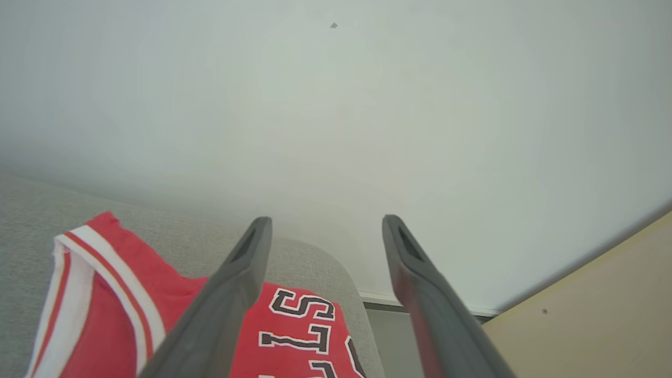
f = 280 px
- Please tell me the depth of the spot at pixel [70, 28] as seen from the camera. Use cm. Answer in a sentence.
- Seen from the camera, the spot at pixel [70, 28] lies at a depth of 28.2 centimetres.
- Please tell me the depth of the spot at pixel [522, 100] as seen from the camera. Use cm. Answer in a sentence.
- Seen from the camera, the spot at pixel [522, 100] lies at a depth of 40.9 centimetres.
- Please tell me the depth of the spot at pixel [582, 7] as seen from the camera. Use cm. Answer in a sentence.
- Seen from the camera, the spot at pixel [582, 7] lies at a depth of 35.5 centimetres.
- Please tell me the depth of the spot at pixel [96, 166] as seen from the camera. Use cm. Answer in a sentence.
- Seen from the camera, the spot at pixel [96, 166] lies at a depth of 36.3 centimetres.
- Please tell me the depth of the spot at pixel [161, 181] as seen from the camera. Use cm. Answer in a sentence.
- Seen from the camera, the spot at pixel [161, 181] lies at a depth of 37.2 centimetres.
